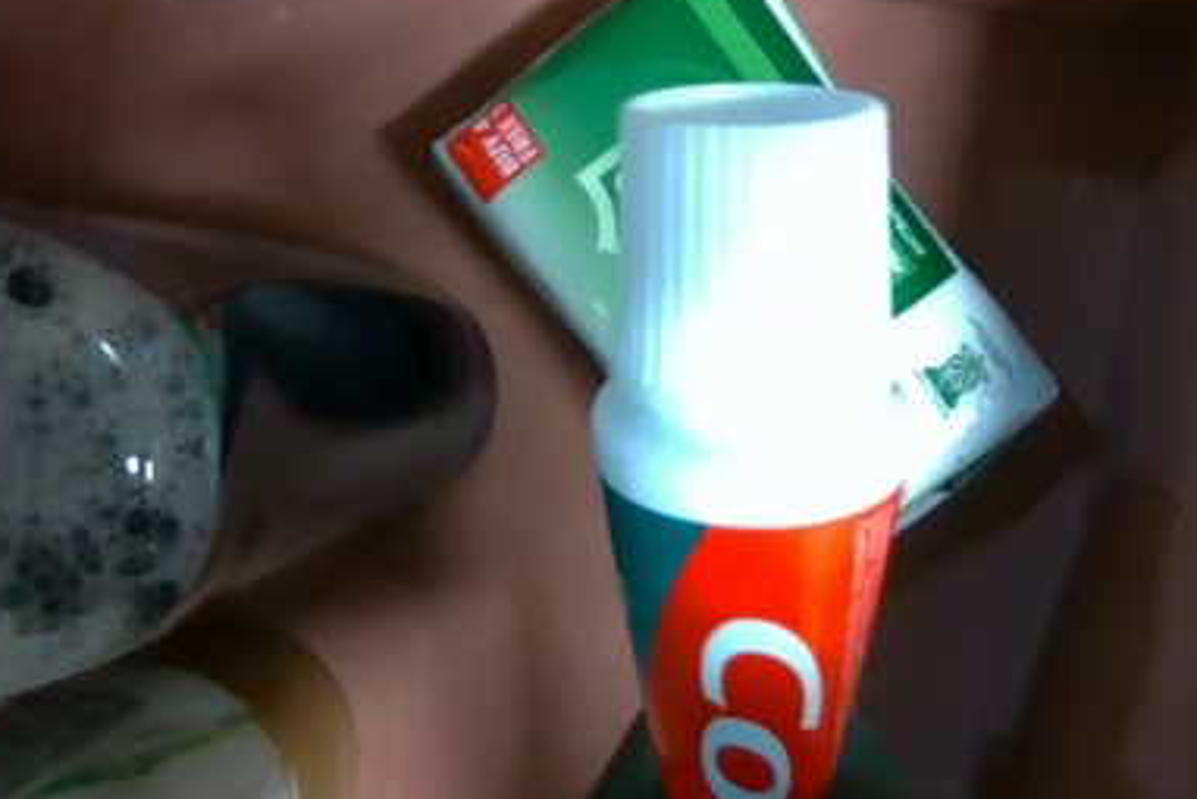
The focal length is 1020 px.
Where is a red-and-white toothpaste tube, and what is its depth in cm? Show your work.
Position in the image: (744, 412)
Opposite edges: (608, 523), (893, 514)
Size in the image = √((893 − 608)² + (523 − 514)²) = 285 px
Physical size ≈ 1.7 cm
Depth = focal length × physical size ÷ size in the image = 1020 × 1.7 ÷ 285 = 6.1 cm
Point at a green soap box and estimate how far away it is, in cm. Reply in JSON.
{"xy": [700, 26], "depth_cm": 14.4}
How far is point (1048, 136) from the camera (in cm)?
17.2
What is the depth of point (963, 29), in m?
0.17
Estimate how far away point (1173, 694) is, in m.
0.13
